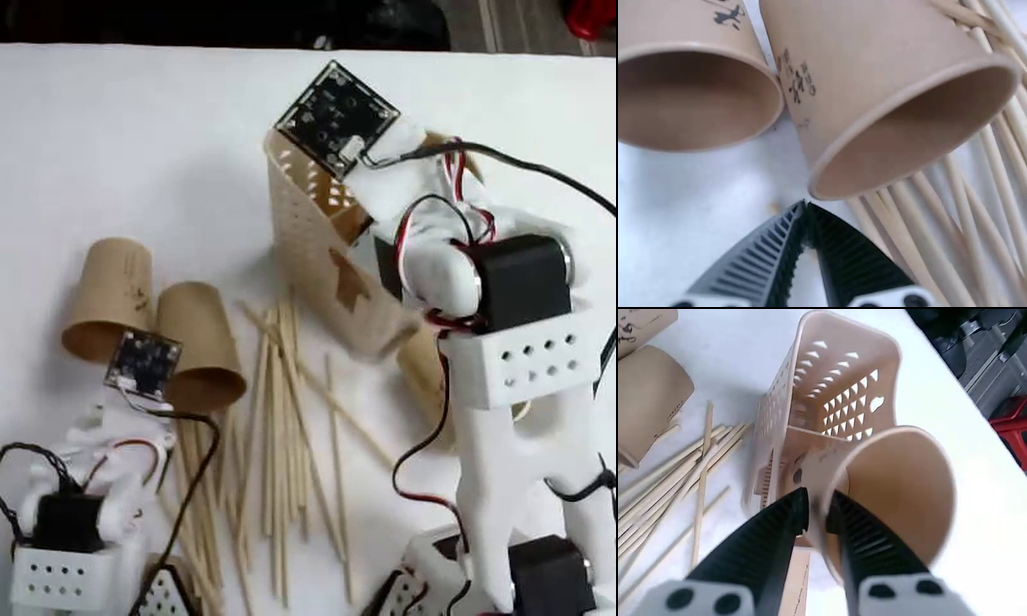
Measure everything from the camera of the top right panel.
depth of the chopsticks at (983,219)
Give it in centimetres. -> 12.6 cm
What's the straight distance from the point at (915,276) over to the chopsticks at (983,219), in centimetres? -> 3.9 cm
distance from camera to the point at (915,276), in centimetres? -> 12.5 cm
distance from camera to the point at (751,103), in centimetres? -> 14.4 cm
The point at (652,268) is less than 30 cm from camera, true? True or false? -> true
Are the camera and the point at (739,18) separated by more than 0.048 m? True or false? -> true
